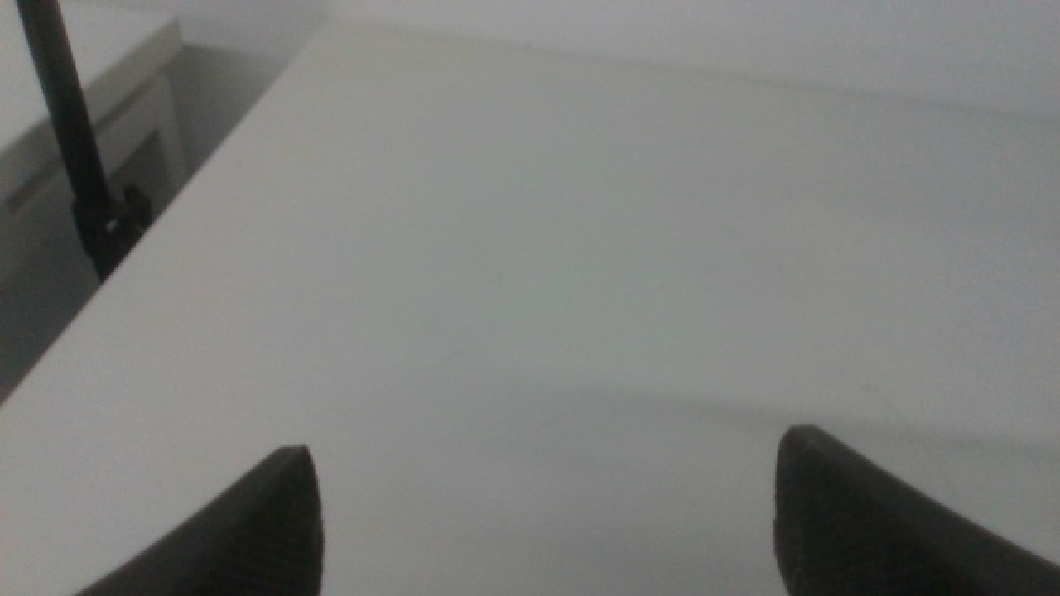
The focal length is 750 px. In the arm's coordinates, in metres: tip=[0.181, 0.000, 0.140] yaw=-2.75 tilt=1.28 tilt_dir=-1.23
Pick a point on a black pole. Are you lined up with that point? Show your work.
Black pole: pixel (75, 134)
Where the gripper would land if it went straight down: below the image
Gap right in the image ≈ -0.226 m
Gap up in the image ≈ 0.293 m
Image right, in the arm's axes = (cos(yaw), sin(yaw)) = (cos(-2.75), sin(-2.75)) = (-0.924, -0.382)
Image up, in the arm's axes = (-sin(yaw), cos(yaw)) = (0.382, -0.924)
Move = gap right · image right + gap up · image up = -0.226 · (-0.924, -0.382) + 0.293 · (0.382, -0.924) = (0.321, -0.184) m
Goal = tip + move = (0.181, 0.000) + (0.321, -0.184) = (0.502, -0.184) m
Distance to move = √(0.321² + (-0.184)²) = 0.370 m
Lined up (within 0.02 m)? 0.370 ≥ 0.02, so no
